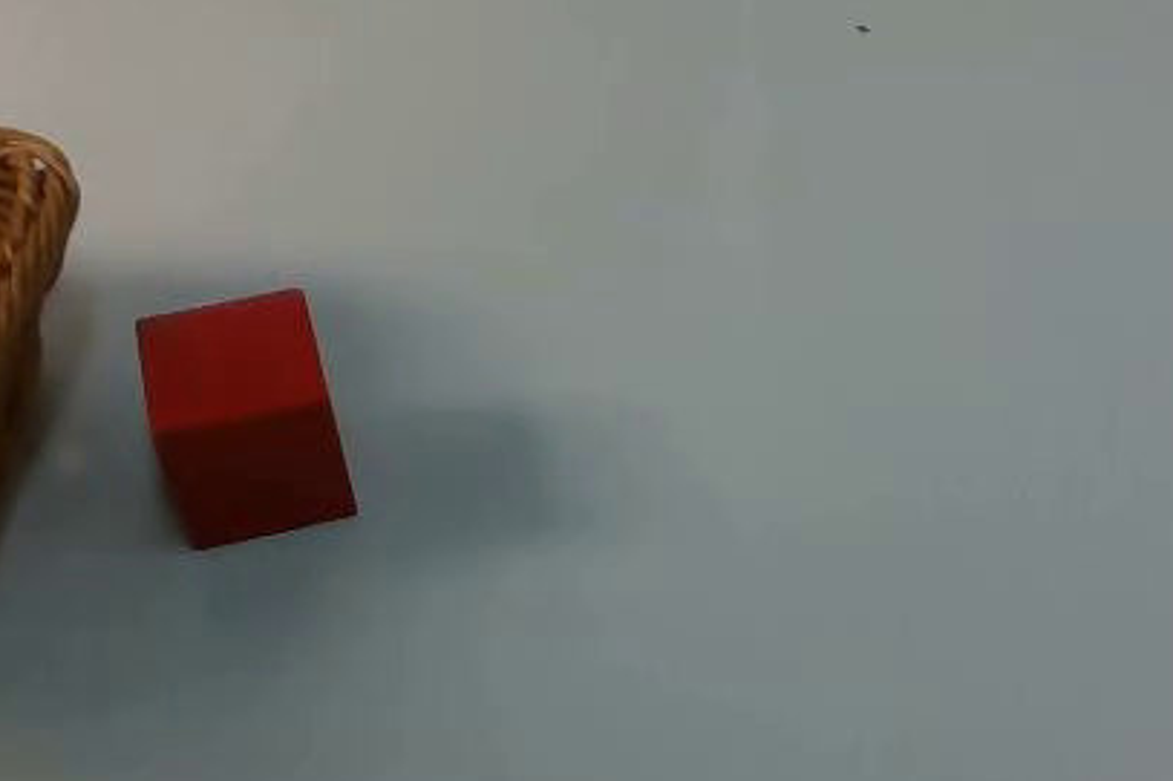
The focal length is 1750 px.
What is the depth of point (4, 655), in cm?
48.7
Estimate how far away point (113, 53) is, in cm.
69.2
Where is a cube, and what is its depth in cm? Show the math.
Position in the image: (246, 413)
Edges: (214, 307), (268, 534)
Size in the image = √((268 - 214)² + (534 - 307)²) = 233 px
Real size ≈ 6.7 cm
Depth = focal length × real size / size in the image = 1750 × 6.7 / 233 = 50.3 cm
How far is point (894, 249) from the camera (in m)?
0.587
